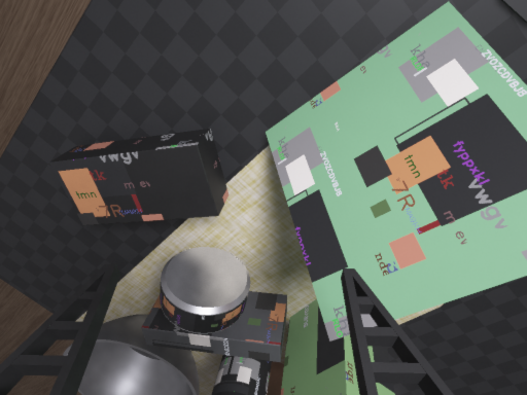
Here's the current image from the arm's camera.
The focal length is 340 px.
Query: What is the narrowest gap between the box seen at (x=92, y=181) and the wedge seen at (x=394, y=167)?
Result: 1.8 inches
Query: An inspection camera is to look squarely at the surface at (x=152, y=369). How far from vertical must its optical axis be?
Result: 50 deg
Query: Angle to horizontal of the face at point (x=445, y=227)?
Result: 55 deg
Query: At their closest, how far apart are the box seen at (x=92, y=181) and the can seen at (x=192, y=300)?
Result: 1.8 inches
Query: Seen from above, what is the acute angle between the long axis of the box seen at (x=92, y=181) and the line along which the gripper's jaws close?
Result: 11 deg
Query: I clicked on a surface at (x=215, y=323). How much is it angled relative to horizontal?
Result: 30 deg
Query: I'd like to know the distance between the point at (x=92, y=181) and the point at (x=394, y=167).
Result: 9.6 inches
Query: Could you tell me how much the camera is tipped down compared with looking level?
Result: 58 deg
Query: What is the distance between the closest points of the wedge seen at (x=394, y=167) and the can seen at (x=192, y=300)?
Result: 3.7 inches
